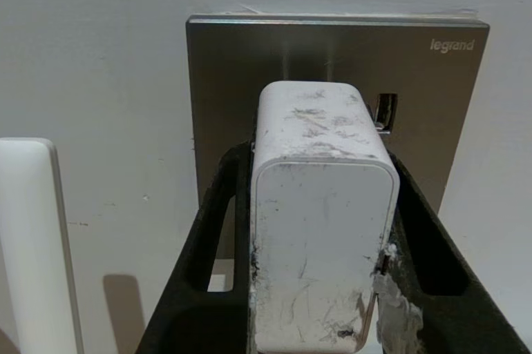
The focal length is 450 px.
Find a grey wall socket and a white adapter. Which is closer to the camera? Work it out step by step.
Grey wall socket: pixel (337, 54), depth ≈ 13.4 cm
White adapter: pixel (320, 227), depth ≈ 9.5 cm
Comparison: 9.5 < 13.4
Answer: white adapter
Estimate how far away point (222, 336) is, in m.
0.072
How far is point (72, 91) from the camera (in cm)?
14.7
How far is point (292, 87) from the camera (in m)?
0.121
